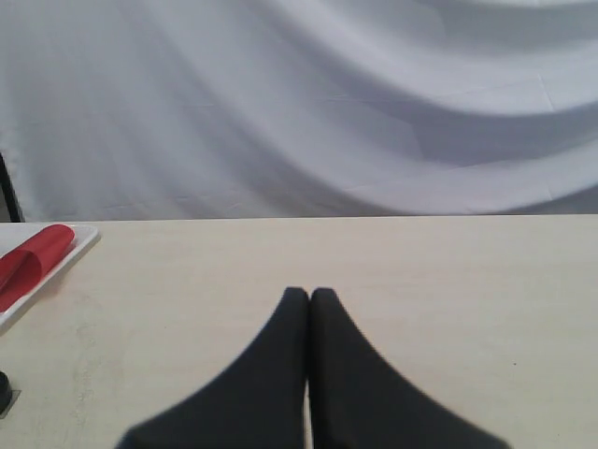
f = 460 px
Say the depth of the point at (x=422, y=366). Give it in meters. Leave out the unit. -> 0.430
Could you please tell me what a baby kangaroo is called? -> A joey
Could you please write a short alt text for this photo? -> A gripper's dark fingers reach over a mostly bare, light-coloured table with a pale cloth hanging behind it.
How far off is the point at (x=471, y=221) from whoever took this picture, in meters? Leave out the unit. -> 0.717
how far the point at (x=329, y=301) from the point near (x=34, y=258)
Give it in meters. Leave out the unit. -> 0.548
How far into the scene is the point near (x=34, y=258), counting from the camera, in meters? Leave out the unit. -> 0.552
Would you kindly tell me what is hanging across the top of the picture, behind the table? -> A pale fabric sheet
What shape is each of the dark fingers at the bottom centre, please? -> Triangular, tapering to a point
